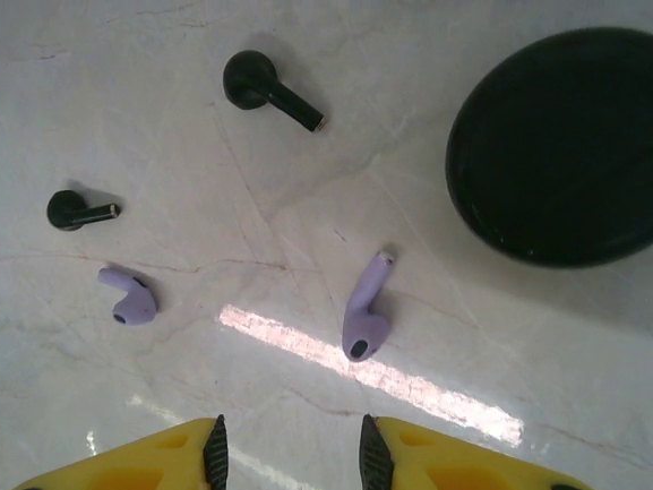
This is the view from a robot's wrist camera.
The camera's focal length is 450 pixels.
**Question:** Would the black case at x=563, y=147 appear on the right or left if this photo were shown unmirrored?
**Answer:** right

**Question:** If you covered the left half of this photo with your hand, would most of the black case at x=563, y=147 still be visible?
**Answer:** yes

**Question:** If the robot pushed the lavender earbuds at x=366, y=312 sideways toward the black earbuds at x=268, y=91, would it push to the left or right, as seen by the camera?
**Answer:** left

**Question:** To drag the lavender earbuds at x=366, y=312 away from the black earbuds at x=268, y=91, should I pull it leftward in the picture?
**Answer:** no

